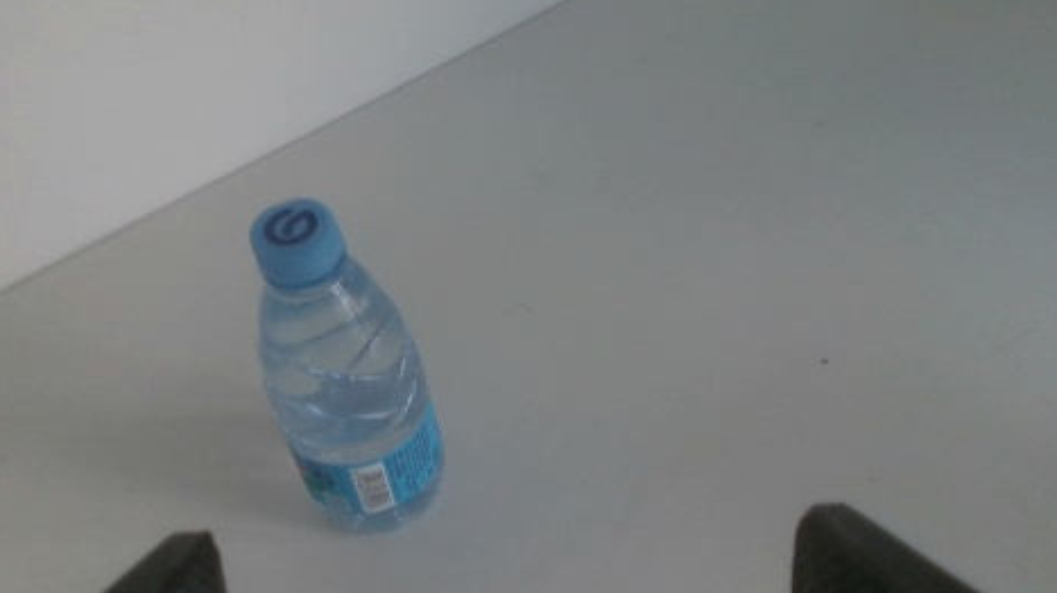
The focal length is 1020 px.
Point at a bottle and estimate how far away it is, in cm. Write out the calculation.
Location: (345, 385)
Endpoints: (268, 391), (410, 337)
Size in pixels = sqrt((410 - 268)^2 + (391 - 337)^2) = 152 px
Real size ≈ 5.8 cm
Distance = focal length * real size / size in pixels = 1020 * 5.8 / 152 = 38.9 cm
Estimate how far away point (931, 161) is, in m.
0.574
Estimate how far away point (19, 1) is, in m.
0.503
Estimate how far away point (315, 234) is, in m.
0.347
